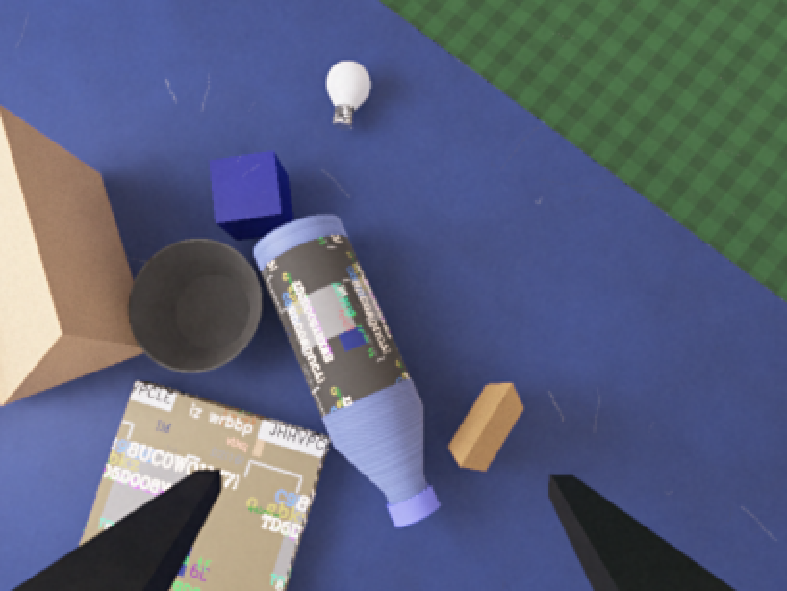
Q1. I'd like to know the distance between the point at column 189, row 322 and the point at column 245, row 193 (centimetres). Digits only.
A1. 10

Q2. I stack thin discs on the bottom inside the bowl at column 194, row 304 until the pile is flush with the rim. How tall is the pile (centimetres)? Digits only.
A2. 3

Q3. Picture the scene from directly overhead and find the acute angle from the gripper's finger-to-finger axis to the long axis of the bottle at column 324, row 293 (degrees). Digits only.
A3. 65

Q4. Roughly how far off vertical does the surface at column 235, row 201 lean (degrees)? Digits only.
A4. 90

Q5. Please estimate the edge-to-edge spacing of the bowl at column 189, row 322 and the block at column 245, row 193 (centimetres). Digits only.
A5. 1

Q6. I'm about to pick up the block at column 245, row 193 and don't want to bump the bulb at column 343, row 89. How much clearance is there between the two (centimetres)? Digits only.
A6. 5

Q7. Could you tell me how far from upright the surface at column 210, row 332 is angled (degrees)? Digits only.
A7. 90

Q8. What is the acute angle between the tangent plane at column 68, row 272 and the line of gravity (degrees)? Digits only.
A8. 0

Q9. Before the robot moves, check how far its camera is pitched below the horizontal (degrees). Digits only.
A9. 80

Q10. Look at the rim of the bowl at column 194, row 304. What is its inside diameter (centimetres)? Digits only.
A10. 9

